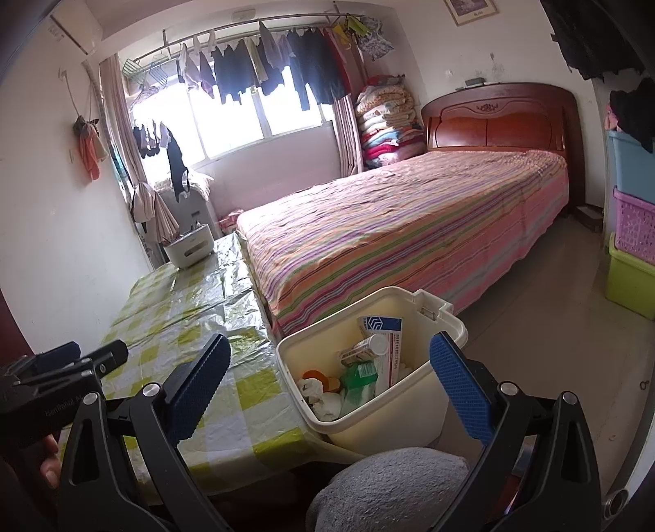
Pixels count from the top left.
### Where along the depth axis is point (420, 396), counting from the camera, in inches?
10 inches

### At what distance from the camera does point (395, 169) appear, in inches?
67 inches

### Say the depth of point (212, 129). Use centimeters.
241 centimeters

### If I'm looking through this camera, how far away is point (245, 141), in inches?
103 inches

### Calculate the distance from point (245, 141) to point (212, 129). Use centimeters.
45 centimeters

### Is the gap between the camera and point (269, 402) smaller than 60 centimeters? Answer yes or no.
Yes

